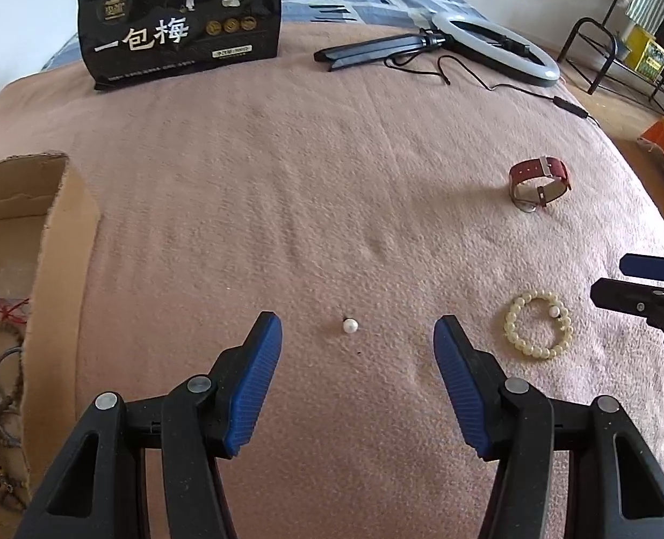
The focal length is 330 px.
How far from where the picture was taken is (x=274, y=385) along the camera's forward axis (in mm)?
175

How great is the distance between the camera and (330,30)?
37.2 cm

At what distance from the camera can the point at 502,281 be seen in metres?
0.220

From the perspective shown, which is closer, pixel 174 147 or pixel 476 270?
pixel 476 270

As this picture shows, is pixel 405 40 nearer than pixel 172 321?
No

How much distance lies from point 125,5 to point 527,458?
0.434 metres

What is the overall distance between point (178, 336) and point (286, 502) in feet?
0.372

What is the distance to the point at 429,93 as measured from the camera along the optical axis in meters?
0.326

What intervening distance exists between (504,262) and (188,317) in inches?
8.81

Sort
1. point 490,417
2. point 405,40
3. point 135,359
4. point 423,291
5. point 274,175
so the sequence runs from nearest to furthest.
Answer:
point 490,417, point 135,359, point 423,291, point 274,175, point 405,40

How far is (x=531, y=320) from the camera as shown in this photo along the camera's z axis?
207 mm

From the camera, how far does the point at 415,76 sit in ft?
1.123

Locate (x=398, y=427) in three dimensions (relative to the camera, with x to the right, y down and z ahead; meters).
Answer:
(0.036, 0.091, 0.170)

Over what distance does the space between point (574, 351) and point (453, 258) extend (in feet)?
0.409

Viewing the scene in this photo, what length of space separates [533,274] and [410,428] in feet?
0.502

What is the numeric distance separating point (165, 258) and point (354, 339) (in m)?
0.134

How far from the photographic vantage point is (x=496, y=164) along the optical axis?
27.8cm

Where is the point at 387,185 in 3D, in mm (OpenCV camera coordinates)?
(43, -65, 250)

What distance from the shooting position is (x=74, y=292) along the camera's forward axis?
0.166 meters

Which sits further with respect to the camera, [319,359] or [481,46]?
[481,46]

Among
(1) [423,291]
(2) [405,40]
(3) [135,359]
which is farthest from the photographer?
(2) [405,40]

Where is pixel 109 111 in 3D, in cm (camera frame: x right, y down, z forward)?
(-24.3, -15.8, 26.5)

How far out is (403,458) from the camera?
0.530 feet
